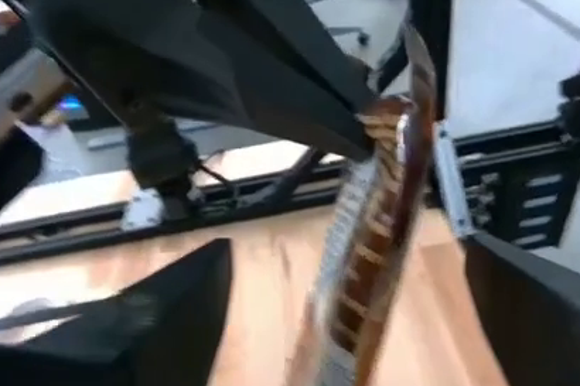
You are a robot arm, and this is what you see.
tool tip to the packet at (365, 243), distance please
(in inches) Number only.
0.4

